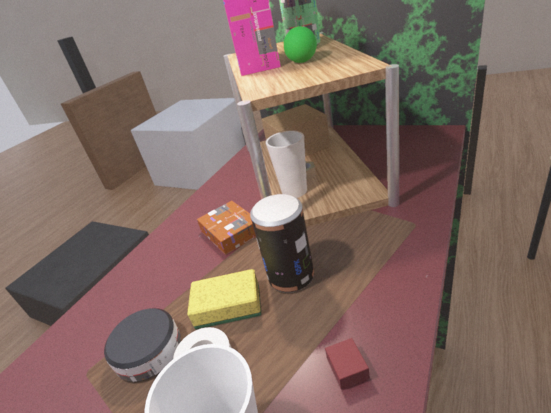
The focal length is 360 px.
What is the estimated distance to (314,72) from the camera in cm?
53.6

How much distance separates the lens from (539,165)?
2007 mm

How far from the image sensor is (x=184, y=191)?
2.551 meters

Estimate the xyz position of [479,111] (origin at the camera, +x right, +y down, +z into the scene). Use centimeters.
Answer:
(93.3, -43.3, 166.0)

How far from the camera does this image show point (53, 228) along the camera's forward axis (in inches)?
97.15

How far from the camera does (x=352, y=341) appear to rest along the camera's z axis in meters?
0.393

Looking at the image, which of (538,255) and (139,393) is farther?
(538,255)

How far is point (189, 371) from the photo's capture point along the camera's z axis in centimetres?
32.4

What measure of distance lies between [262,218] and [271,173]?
32.9 cm

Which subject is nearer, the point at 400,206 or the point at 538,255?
the point at 400,206

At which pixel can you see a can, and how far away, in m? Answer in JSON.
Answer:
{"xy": [283, 242], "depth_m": 0.440}

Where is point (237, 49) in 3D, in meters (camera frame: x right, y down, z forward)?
(-0.060, -0.250, 0.580)

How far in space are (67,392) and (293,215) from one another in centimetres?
34.1

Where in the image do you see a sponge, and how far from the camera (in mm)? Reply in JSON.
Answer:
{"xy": [224, 299], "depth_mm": 462}

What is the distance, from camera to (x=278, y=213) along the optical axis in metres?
0.438

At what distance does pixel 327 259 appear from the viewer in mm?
534

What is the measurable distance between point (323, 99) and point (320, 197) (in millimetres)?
329

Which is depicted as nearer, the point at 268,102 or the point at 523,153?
the point at 268,102

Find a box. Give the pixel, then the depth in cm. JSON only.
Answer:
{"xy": [302, 123], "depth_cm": 74.8}

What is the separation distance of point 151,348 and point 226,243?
20.2cm
